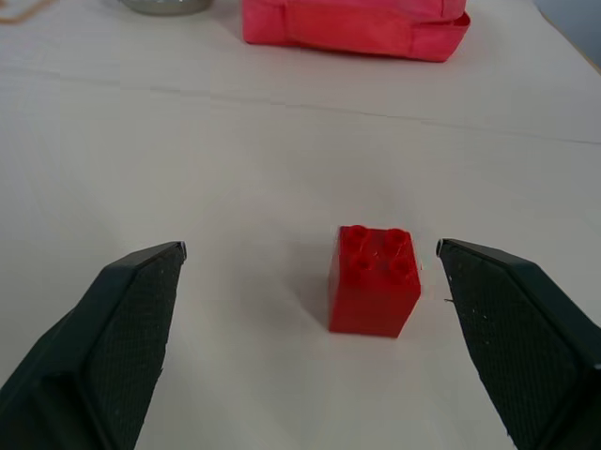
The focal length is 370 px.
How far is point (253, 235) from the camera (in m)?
0.209
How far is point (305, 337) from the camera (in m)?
0.167
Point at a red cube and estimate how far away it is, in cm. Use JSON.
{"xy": [374, 292], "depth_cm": 14.4}
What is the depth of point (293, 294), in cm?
18.3
